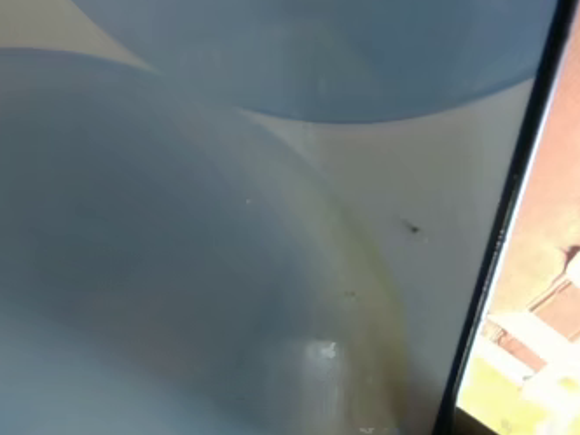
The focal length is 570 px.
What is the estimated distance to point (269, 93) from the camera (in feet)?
0.210

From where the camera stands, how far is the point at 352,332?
77 mm

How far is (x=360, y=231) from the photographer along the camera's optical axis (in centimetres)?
7.1

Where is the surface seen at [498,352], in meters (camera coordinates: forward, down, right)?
(1.048, 0.236, 0.359)

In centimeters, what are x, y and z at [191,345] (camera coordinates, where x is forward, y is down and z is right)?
(7.6, 1.7, -1.4)

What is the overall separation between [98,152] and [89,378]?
0.110 feet

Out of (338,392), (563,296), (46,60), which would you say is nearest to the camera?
(46,60)

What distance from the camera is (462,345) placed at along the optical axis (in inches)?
3.16

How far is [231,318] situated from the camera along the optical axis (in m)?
0.075

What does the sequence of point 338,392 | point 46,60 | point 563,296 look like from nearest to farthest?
point 46,60 < point 338,392 < point 563,296

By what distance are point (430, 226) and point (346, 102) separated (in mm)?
19

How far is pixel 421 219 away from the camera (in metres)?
0.071

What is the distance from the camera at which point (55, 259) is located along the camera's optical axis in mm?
69

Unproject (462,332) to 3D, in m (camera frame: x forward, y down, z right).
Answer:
(0.079, 0.015, 0.022)

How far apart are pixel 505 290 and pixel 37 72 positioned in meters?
1.007

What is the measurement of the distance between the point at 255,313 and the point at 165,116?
28mm

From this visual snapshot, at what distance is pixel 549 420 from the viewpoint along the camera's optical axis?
1.109m

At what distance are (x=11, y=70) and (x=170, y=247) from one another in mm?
28

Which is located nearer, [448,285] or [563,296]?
[448,285]

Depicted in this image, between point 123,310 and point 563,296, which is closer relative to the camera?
point 123,310

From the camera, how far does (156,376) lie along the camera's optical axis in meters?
0.078

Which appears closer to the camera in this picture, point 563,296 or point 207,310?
point 207,310
